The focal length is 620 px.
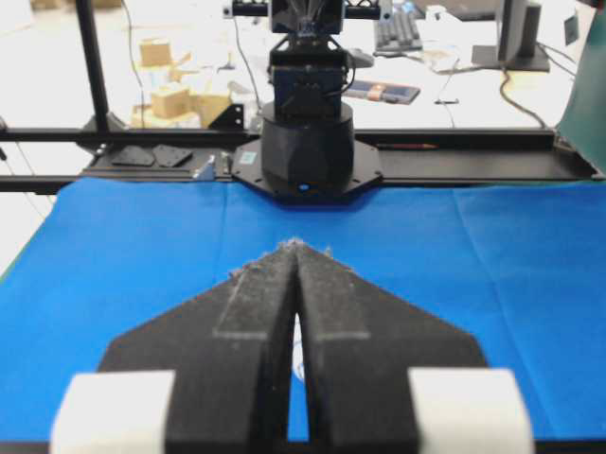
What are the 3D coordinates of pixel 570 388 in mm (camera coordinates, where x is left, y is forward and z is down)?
(-224, 508, 126)

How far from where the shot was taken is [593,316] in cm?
58.7

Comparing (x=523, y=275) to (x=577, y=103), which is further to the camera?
(x=577, y=103)

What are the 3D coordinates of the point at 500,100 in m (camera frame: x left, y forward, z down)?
(-0.389, 1.191, -0.263)

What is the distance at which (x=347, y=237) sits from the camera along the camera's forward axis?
0.70 m

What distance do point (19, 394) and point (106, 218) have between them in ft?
0.94

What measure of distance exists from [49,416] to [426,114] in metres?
0.85

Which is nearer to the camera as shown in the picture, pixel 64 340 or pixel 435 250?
pixel 64 340

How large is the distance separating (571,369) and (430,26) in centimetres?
138.5

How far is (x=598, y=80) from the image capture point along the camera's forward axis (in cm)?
84.2

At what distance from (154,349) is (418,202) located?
2.348ft

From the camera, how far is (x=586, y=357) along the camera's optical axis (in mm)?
540

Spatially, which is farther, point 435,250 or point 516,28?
point 516,28

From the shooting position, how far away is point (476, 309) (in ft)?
1.95

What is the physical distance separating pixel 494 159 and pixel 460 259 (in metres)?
0.29

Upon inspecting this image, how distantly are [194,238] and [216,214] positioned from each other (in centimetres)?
5.9

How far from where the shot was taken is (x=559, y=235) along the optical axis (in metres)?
0.71

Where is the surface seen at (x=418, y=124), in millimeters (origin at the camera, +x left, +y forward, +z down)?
(-207, 1074, -196)

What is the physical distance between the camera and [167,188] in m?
0.80

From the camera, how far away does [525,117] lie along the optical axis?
1.11 meters

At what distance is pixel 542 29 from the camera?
63.08 inches

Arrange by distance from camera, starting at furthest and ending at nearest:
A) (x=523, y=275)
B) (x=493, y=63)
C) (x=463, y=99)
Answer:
(x=493, y=63) → (x=463, y=99) → (x=523, y=275)

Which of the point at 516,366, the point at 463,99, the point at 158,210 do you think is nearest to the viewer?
the point at 516,366
